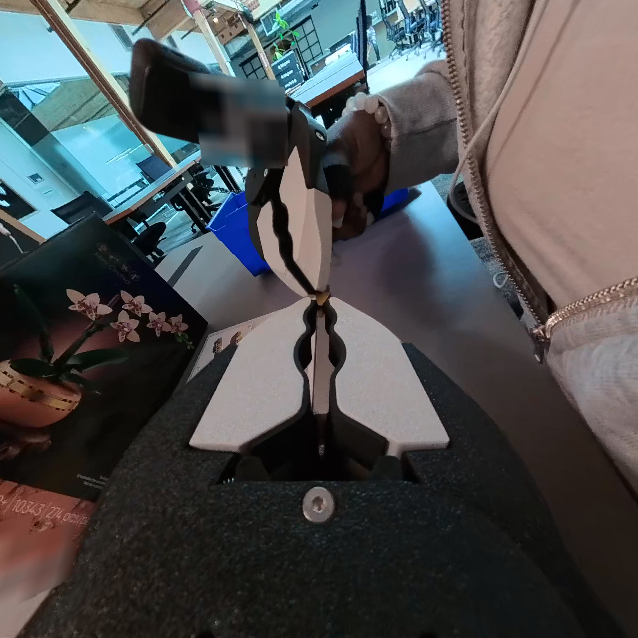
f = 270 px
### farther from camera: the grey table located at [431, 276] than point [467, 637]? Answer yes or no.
Yes.

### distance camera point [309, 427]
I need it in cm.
21.6 cm.

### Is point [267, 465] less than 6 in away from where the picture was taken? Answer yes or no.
Yes.

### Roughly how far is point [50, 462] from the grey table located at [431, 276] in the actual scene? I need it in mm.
375 mm.

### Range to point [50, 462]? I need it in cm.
21.7 cm.

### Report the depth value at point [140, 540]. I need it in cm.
4.6 cm.

